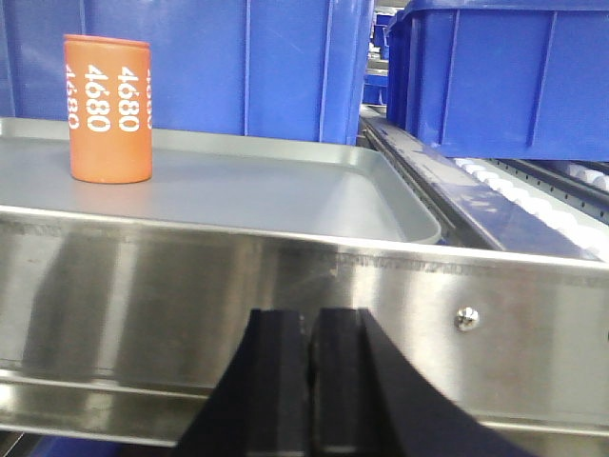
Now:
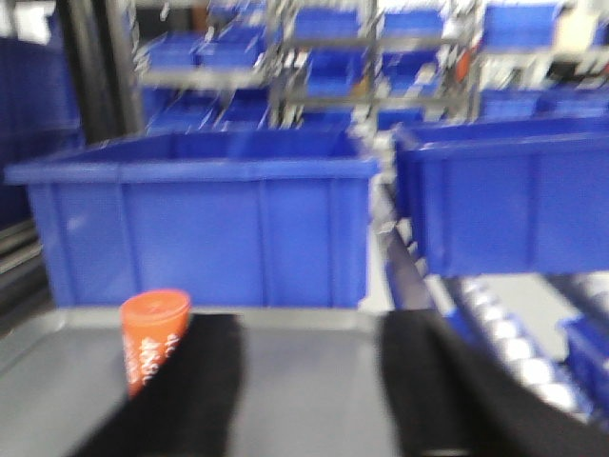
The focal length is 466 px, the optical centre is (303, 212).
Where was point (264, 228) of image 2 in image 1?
[246, 38]
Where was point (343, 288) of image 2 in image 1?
[332, 126]
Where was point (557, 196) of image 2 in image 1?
[567, 65]
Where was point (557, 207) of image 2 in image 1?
[565, 77]
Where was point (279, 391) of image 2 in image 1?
[253, 187]
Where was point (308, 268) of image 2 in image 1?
[294, 95]
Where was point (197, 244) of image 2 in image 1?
[167, 55]
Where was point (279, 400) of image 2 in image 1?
[253, 192]
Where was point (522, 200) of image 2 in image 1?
[530, 67]
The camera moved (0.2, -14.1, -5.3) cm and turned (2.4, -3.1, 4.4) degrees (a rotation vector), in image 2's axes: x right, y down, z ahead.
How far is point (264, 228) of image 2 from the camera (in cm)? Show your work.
Same point in image 1: (246, 38)
Lens distortion: small
With the camera's turn undone = (246, 38) rotated by (-2.4, 3.1, -4.4) degrees = (260, 65)
Shift in y = 65 - 228 = -163 px
Pixels from centre = 65 - 212 = -147 px
Depth = (focal length * move down - pixels from centre * move ahead) / shift = (466 * (-14.1) - (-147) * (-5.3)) / (-163) = (-6570.6 - 779.1) / (-163) = -7349.7 / (-163) = 45.1 cm
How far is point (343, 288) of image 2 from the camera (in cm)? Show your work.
Same point in image 1: (332, 126)
Lens distortion: small
With the camera's turn undone = (332, 126) rotated by (-2.4, 3.1, -4.4) degrees = (351, 143)
Shift in y = 143 - 288 = -145 px
Pixels from centre = 143 - 212 = -69 px
Depth = (focal length * move down - pixels from centre * move ahead) / shift = (466 * (-14.1) - (-69) * (-5.3)) / (-145) = (-6570.6 - 365.7) / (-145) = -6936.3 / (-145) = 47.8 cm
